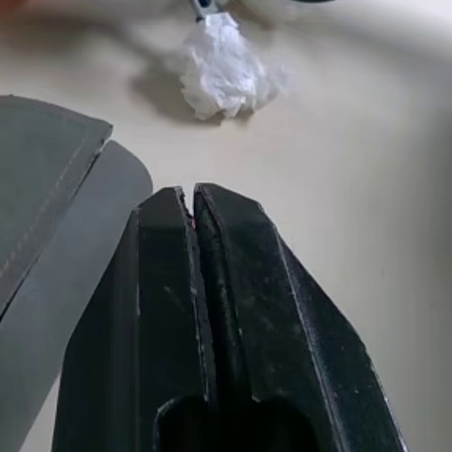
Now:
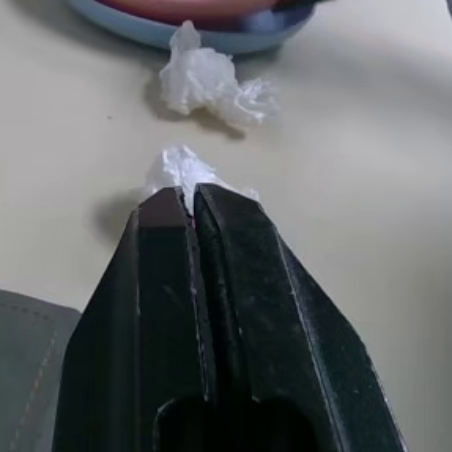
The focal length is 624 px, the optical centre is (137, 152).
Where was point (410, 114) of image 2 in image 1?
[447, 26]
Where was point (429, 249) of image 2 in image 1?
[450, 139]
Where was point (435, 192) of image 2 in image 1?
out of view
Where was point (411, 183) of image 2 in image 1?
[440, 84]
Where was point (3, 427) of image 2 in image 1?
[36, 196]
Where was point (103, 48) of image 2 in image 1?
out of view
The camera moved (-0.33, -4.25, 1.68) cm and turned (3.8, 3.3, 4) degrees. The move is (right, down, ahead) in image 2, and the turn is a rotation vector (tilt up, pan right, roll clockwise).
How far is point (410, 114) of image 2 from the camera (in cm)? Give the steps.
In image 1: (447, 26)
Lens distortion: small
Without the rotation = (447, 26) rotated by (-3.8, -3.3, -4) degrees = (392, 52)
Parallax in y = 52 − 114 = -62 px
Pixels from centre = 52 − 152 = -100 px
Depth = (focal length × move down − pixels from centre × move ahead) / parallax = (624 × (-4.25) − (-100) × 1.68) / (-62) = (-2652 − (-168)) / (-62) = -2484 / (-62) = 40.1 cm
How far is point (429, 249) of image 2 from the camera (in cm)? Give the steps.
In image 1: (450, 139)
Lens distortion: small
Without the rotation = (450, 139) rotated by (-3.8, -3.3, -4) degrees = (406, 160)
Parallax in y = 160 − 249 = -89 px
Pixels from centre = 160 − 152 = 8 px
Depth = (focal length × move down − pixels from centre × move ahead) / parallax = (624 × (-4.25) − 8 × 1.68) / (-89) = (-2652 − 13.44) / (-89) = -2665.44 / (-89) = 29.9 cm
